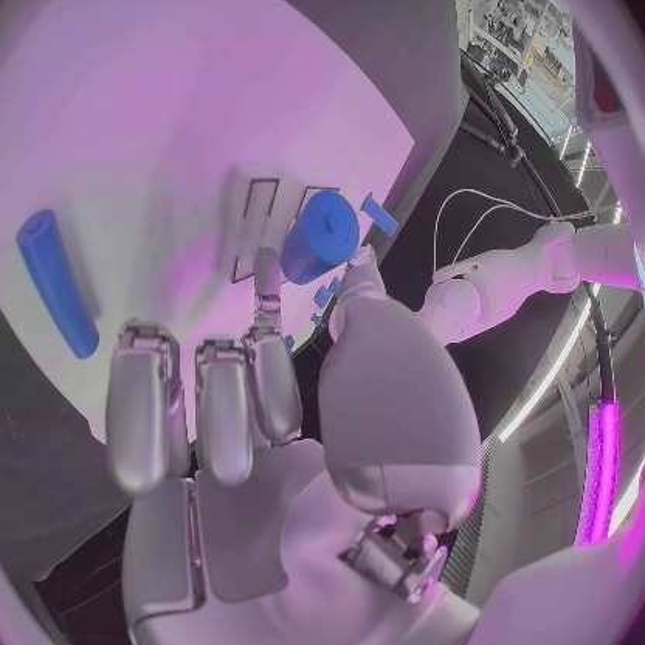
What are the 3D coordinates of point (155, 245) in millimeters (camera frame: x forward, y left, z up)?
(74, 75, 28)

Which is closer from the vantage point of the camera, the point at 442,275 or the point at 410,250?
the point at 442,275

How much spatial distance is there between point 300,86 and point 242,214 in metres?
0.063

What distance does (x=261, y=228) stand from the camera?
0.375ft

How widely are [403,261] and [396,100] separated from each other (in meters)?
0.590

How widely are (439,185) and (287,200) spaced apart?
67.2cm

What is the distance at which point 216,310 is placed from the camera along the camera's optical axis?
5.76 inches

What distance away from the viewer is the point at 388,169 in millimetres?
237

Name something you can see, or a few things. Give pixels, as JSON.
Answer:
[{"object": "blue cylinder", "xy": [323, 236]}]

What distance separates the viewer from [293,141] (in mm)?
103

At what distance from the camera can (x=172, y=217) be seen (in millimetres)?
74

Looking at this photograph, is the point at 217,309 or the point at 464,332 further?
the point at 464,332

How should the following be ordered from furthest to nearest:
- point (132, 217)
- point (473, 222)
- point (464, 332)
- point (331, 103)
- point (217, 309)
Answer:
point (473, 222) > point (464, 332) > point (217, 309) > point (331, 103) > point (132, 217)

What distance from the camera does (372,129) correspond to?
0.156 m

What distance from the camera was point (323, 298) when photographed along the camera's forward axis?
0.297 metres

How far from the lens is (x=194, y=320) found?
130 mm

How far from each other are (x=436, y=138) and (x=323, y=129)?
391 mm

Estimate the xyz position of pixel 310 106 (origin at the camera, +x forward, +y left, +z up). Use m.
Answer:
(0.094, 0.004, 0.098)
